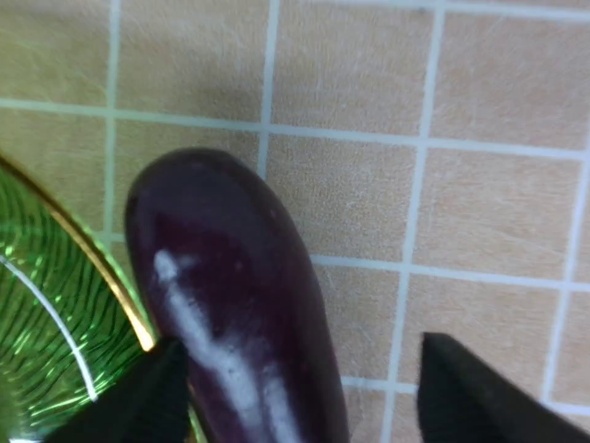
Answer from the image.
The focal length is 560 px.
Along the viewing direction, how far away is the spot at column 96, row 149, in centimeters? About 18.6 cm from the camera.
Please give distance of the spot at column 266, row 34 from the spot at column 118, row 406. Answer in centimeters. It comes to 13.2 cm.
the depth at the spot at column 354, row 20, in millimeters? 181 mm, roughly.
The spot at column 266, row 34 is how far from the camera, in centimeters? It's about 18.2 cm away.
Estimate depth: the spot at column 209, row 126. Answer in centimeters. It's 18.5 cm away.
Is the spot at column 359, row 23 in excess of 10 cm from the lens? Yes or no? yes
